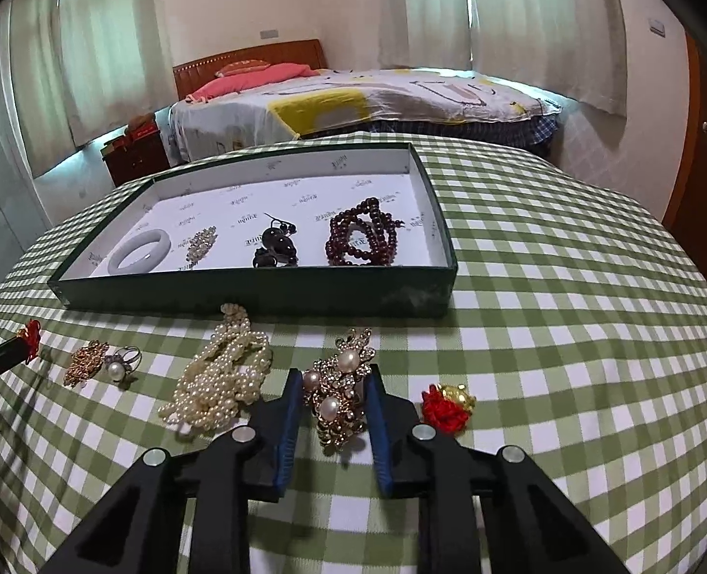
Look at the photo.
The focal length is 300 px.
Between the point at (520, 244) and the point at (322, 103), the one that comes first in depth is the point at (520, 244).
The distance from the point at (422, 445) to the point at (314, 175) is 29.9 cm.
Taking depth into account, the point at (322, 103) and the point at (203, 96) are 169.4 cm apart.
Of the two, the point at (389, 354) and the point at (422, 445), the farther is the point at (389, 354).
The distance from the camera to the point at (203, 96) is 155.0 cm.
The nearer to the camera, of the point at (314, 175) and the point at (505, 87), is the point at (314, 175).
